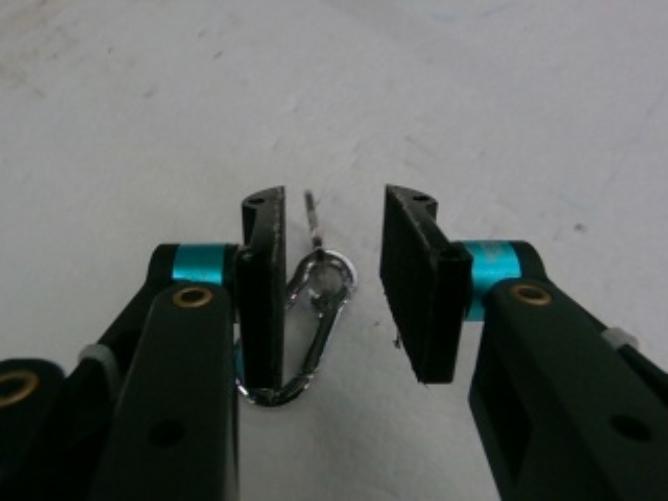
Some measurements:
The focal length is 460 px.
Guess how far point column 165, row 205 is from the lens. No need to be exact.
Approximately 15 centimetres.
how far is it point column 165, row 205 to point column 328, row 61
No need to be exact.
Roughly 9 centimetres.
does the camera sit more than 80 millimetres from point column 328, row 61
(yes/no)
yes
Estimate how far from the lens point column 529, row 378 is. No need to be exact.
Somewhere near 6 centimetres.
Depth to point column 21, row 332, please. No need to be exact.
I'd estimate 12 centimetres.
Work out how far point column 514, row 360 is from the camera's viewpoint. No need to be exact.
Roughly 7 centimetres.
